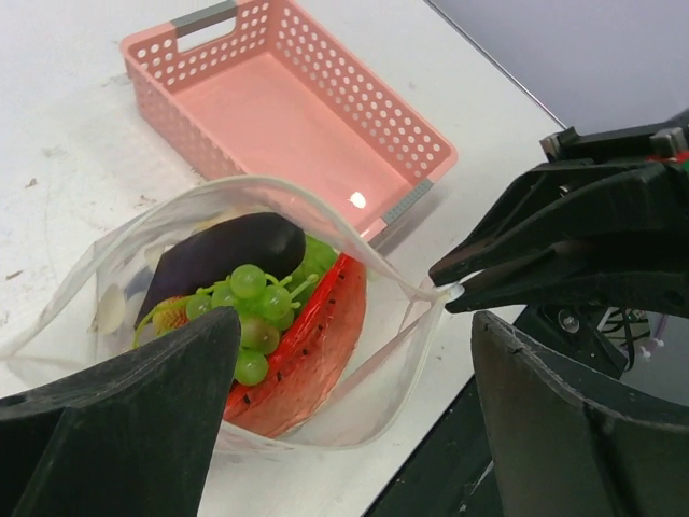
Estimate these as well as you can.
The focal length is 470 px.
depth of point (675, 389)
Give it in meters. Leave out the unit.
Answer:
0.555
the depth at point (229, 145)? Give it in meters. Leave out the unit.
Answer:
0.521
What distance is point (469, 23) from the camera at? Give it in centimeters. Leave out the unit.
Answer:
81.0
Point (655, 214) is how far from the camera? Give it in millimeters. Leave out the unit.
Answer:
162
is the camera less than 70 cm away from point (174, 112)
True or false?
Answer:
true
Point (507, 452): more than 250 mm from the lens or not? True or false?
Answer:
false
